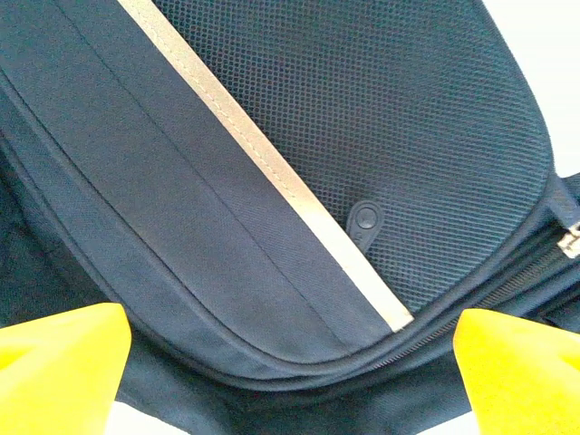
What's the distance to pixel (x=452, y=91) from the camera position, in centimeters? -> about 14 cm
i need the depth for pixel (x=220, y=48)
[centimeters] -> about 13 cm
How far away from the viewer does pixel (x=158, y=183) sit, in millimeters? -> about 144 mm
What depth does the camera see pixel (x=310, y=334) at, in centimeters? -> about 15 cm
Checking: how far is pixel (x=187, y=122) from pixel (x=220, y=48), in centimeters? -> about 3 cm
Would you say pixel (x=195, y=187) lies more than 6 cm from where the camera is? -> yes
